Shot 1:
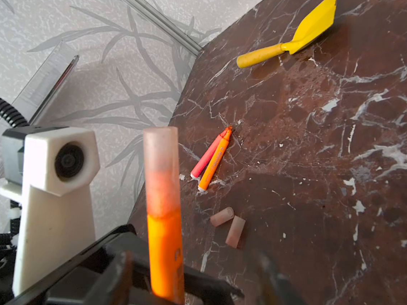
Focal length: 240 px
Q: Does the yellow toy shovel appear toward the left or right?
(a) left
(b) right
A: b
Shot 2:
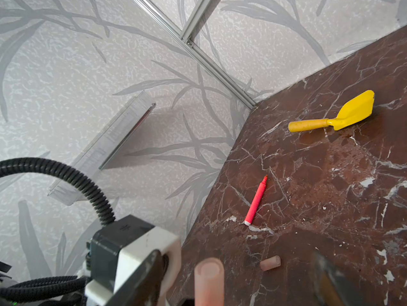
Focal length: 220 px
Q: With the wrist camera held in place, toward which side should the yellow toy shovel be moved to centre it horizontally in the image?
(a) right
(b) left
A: b
